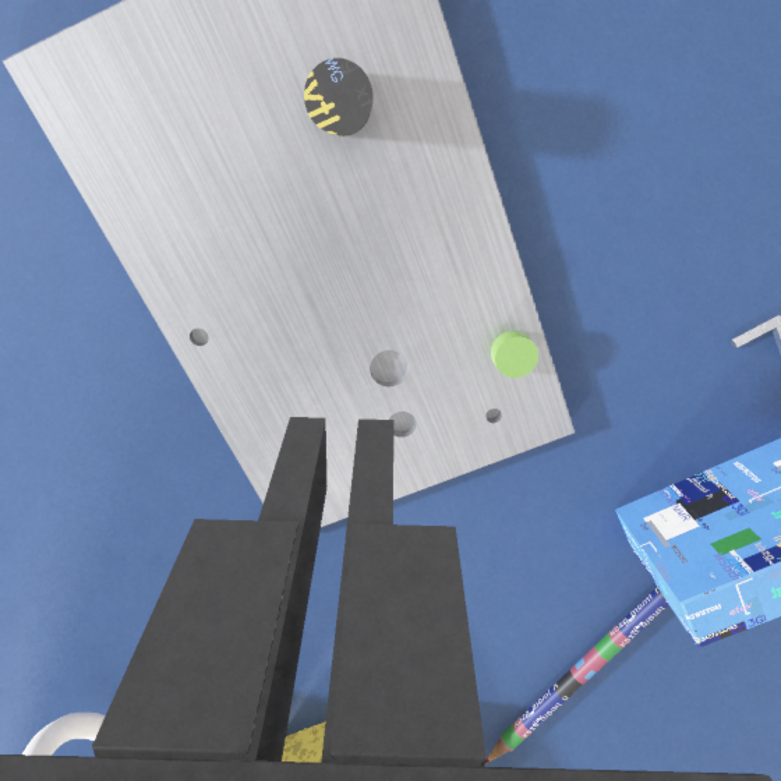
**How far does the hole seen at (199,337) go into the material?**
approx. 0.4 cm

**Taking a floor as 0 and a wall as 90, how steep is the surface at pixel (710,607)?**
approx. 0 deg

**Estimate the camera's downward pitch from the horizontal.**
approx. 67 deg

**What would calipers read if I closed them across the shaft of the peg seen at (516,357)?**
approx. 1.5 cm

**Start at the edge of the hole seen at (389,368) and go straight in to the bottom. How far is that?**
approx. 0.4 cm

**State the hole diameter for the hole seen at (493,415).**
approx. 0.6 cm

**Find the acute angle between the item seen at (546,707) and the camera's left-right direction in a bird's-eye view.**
approx. 55 deg

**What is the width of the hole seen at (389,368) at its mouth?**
approx. 1.4 cm

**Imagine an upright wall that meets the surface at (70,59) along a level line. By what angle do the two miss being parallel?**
approx. 90 deg

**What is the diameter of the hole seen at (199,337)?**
approx. 0.6 cm

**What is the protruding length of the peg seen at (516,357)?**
approx. 0.7 cm

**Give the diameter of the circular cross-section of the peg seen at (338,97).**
approx. 1.8 cm

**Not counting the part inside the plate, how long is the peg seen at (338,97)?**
approx. 2.9 cm

